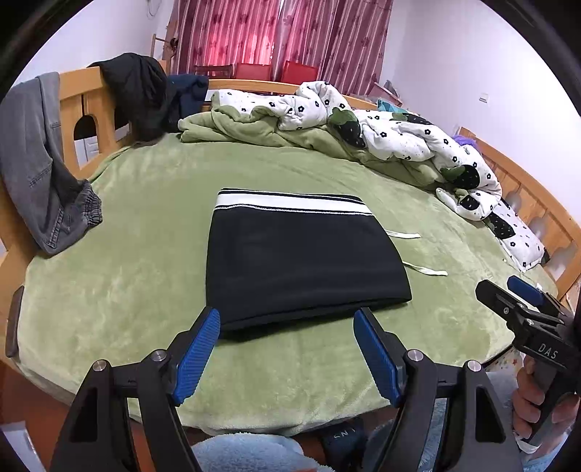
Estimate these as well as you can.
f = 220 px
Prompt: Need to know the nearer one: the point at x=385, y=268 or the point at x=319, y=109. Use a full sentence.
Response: Of the point at x=385, y=268 and the point at x=319, y=109, the shallower in depth is the point at x=385, y=268.

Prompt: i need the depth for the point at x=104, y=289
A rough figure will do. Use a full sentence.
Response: In camera coordinates, the point at x=104, y=289 has a depth of 266 mm.

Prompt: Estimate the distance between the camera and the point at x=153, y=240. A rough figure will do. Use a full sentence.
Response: The camera sees the point at x=153, y=240 at a depth of 367 mm.

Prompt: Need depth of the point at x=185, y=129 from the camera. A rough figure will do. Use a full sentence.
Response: In camera coordinates, the point at x=185, y=129 has a depth of 744 mm.

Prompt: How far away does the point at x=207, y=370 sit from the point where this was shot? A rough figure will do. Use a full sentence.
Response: The scene depth at the point at x=207, y=370 is 227 mm.

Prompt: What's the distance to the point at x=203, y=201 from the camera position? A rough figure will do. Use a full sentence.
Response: In camera coordinates, the point at x=203, y=201 has a depth of 477 mm.

